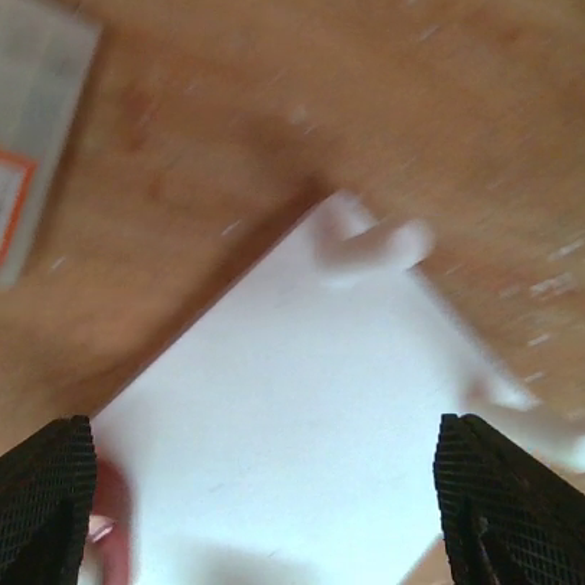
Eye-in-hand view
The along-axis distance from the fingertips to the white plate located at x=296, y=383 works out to 90 mm.
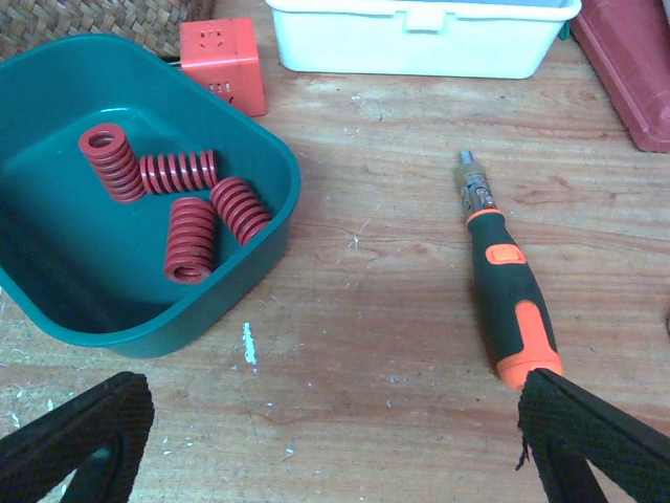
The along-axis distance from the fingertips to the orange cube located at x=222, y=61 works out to 267 mm.
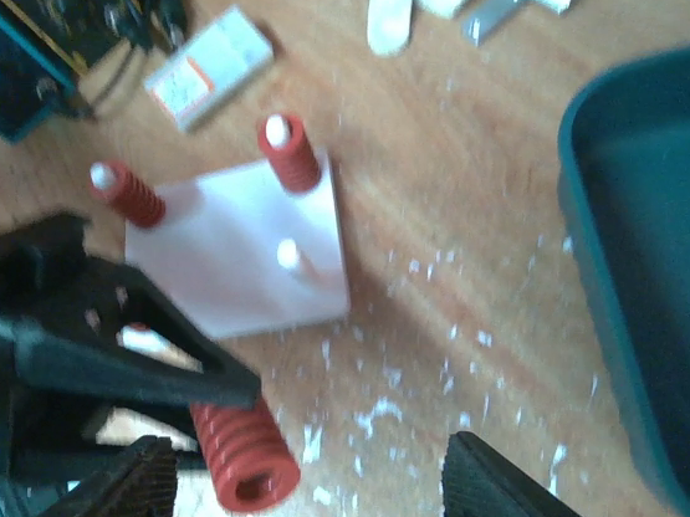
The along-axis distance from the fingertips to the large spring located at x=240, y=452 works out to 48 mm.
